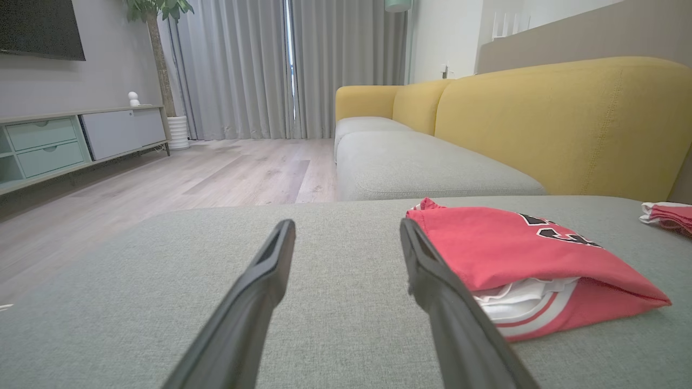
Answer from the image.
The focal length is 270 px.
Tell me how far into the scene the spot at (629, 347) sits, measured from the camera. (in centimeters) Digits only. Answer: 19.9
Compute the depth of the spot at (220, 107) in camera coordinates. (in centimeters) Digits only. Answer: 348.4
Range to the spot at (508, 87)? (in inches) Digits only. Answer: 37.6
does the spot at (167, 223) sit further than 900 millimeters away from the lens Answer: no
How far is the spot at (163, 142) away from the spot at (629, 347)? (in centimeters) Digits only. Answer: 317.9
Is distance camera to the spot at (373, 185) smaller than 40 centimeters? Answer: no
